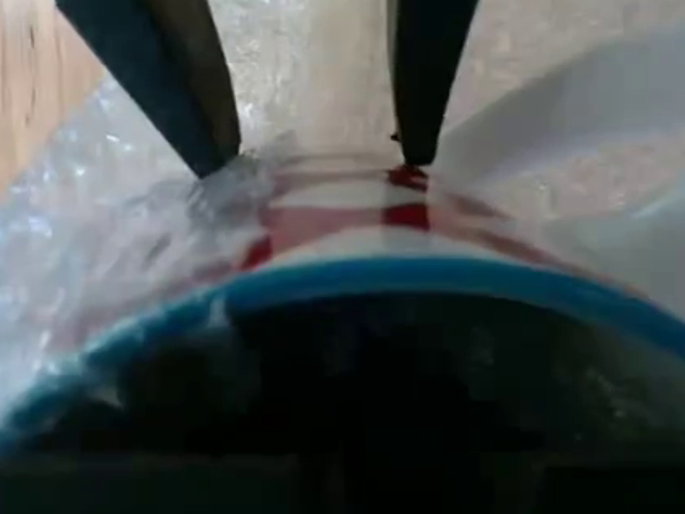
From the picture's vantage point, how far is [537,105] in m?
0.135

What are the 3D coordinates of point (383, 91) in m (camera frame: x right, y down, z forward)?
(0.011, -0.045, 0.143)

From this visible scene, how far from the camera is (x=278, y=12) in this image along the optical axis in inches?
5.89

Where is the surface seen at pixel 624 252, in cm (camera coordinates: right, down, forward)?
(6.6, -0.1, 13.0)

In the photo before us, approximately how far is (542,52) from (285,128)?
2.69 inches

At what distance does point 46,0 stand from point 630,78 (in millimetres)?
179

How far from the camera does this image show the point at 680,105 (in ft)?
0.423

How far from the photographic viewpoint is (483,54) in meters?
0.138

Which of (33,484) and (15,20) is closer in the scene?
(33,484)

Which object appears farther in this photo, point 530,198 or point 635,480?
point 530,198

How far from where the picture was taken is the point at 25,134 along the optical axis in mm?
167

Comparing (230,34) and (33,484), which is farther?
(230,34)

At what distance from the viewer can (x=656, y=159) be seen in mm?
130

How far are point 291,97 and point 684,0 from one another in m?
0.096

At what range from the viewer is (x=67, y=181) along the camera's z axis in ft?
0.535

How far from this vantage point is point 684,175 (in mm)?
128

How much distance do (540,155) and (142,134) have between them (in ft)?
0.376

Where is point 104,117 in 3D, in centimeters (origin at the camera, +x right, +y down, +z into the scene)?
(-7.7, -4.5, 16.1)

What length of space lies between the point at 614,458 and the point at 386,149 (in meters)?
0.113

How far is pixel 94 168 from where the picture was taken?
0.162 meters

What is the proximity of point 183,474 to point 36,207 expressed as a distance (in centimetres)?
16.2
